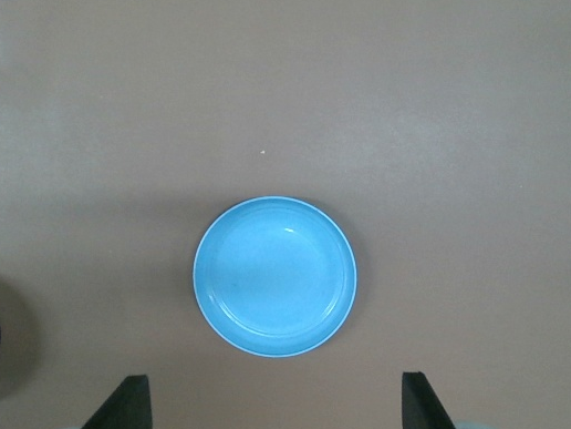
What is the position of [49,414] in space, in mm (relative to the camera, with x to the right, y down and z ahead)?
(-318, 269, 581)

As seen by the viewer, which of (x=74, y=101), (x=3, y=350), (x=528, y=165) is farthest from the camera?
(x=3, y=350)

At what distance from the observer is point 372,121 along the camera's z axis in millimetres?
514

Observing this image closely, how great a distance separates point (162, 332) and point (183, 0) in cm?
41.1

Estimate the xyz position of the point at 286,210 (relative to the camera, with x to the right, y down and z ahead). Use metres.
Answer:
(0.001, -0.005, 0.521)

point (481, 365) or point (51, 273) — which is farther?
point (51, 273)

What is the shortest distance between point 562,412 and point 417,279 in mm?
258

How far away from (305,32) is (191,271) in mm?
323

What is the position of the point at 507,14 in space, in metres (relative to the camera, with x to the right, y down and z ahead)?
(0.260, -0.234, 0.492)

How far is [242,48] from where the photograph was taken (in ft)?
1.707

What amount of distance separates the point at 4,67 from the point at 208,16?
0.262 meters

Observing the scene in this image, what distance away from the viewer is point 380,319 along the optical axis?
20.98 inches

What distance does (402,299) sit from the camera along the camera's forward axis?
1.735ft

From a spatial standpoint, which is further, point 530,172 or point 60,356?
point 60,356

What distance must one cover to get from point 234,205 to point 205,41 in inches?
7.88

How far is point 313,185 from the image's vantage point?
0.526m

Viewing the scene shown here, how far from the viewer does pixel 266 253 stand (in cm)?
53.1

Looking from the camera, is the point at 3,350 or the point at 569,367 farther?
the point at 3,350

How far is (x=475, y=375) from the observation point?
1.735ft

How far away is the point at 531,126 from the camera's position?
499 millimetres

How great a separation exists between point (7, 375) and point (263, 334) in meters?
0.355

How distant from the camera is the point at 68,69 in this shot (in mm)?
540

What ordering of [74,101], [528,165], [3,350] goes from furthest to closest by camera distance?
[3,350] → [74,101] → [528,165]
